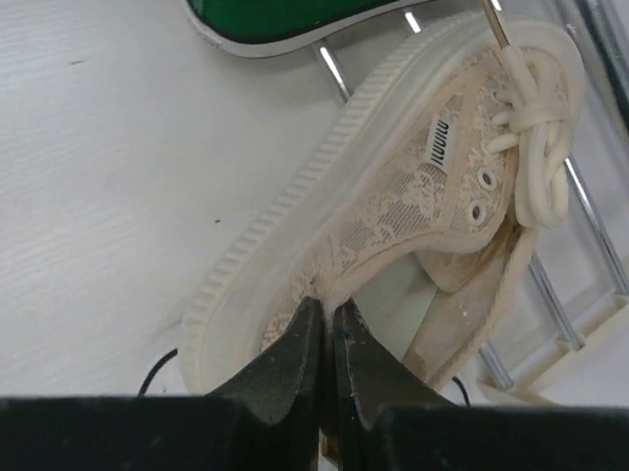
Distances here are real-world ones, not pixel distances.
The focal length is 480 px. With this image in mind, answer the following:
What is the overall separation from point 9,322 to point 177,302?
0.084 m

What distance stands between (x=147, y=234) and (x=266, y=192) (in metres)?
0.071

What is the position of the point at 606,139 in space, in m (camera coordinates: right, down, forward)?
(0.220, -0.072, 0.346)

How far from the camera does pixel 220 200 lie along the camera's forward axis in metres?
0.279

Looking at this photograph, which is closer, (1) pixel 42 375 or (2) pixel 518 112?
(2) pixel 518 112

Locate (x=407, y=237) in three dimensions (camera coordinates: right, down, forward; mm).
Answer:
(31, 1, 157)

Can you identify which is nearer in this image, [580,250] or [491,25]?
[491,25]

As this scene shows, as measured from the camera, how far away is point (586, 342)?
1.037 ft

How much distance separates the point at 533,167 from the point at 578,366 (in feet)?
0.831

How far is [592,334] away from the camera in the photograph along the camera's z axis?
318 millimetres

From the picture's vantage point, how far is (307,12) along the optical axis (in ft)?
0.732

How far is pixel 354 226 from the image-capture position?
161 millimetres

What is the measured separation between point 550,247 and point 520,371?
0.302 feet

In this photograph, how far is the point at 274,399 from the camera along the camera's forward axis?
73mm

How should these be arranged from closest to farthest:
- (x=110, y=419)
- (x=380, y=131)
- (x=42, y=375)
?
(x=110, y=419)
(x=380, y=131)
(x=42, y=375)

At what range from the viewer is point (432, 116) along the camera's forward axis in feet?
0.575

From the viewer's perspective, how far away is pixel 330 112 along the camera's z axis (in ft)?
0.962

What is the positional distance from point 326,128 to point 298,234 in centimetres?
14.1

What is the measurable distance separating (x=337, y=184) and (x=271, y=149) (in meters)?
0.121

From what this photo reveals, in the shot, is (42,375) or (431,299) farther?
(42,375)

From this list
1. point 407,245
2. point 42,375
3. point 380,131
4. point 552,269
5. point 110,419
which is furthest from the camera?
point 552,269

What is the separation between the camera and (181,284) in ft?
0.902

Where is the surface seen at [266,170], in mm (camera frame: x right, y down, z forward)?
(-28, -38, 285)
